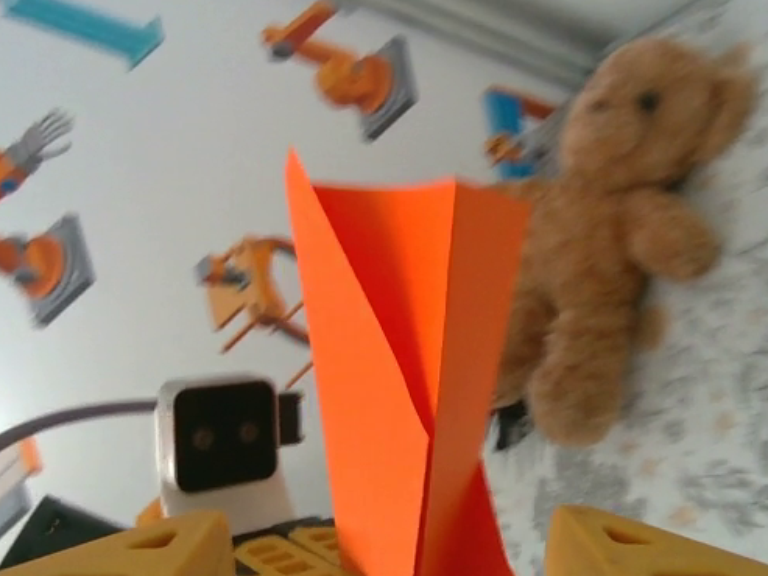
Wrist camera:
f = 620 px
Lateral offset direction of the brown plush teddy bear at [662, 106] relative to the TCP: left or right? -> right
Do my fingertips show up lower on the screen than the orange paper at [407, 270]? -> yes
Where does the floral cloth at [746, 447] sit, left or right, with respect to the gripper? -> right
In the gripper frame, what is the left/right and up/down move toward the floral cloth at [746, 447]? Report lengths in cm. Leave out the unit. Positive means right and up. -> +20.5, -15.0
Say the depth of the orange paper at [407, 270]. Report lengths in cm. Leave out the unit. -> 15.2
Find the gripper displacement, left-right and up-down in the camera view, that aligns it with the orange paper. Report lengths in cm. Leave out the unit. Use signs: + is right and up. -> +0.5, +1.5
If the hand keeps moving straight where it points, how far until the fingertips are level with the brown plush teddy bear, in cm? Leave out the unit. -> 39.0
